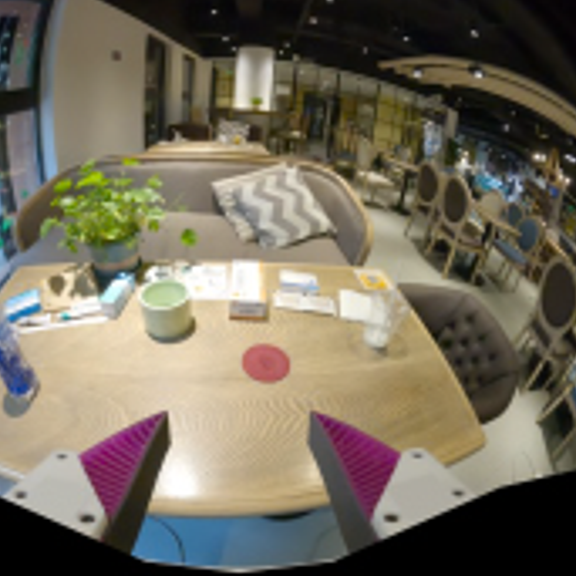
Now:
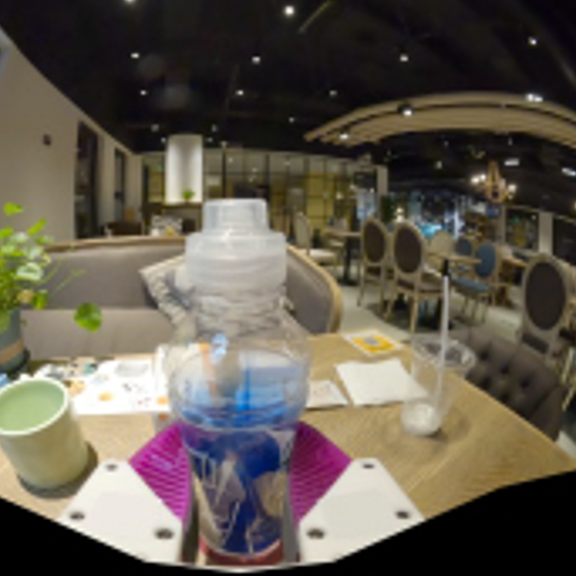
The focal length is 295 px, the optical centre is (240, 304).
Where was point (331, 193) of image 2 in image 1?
[401, 120]
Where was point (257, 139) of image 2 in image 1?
[330, 58]
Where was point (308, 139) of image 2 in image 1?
[381, 67]
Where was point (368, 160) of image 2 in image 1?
[440, 100]
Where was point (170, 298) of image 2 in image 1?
[235, 210]
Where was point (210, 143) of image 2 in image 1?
[281, 55]
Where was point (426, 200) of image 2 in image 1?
[492, 153]
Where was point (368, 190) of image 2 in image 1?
[437, 127]
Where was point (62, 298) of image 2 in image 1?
hidden
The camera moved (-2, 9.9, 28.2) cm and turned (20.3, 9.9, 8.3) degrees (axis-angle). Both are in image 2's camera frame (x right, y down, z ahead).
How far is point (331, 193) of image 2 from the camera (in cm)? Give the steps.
Match in image 1: (401, 120)
Lens distortion: too large to triangulate
Estimated depth ~ 622.6 cm
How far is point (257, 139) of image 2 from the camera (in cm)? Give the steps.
Match in image 1: (330, 58)
Lens distortion: too large to triangulate
Estimated depth ~ 535.6 cm
